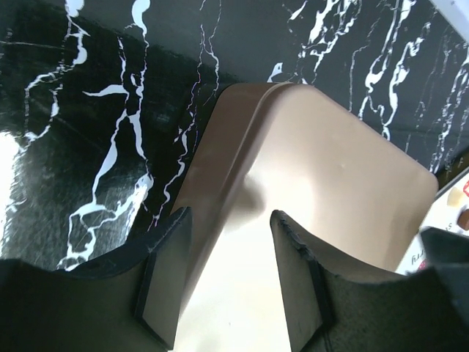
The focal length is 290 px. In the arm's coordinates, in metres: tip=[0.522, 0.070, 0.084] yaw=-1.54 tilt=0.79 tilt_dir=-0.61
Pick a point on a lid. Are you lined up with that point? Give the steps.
Lid: at (322, 169)
Going straight down, the gripper lands at: (230, 214)
Gap right in the image ≈ 0.062 m
Gap up in the image ≈ 0.018 m
Image right, in the arm's axes = (cos(yaw), sin(yaw)) = (cos(-1.54), sin(-1.54)) = (0.031, -1.000)
Image up, in the arm's axes = (-sin(yaw), cos(yaw)) = (1.000, 0.031)
Move = gap right · image right + gap up · image up = 0.062 · (0.031, -1.000) + 0.018 · (1.000, 0.031) = (0.020, -0.061) m
Target = tip + move = (0.522, 0.070) + (0.020, -0.061) = (0.542, 0.009) m
Distance to move = √(0.020² + (-0.061)²) = 0.064 m
Lined up (within 0.02 m)? 0.064 ≥ 0.02, so no
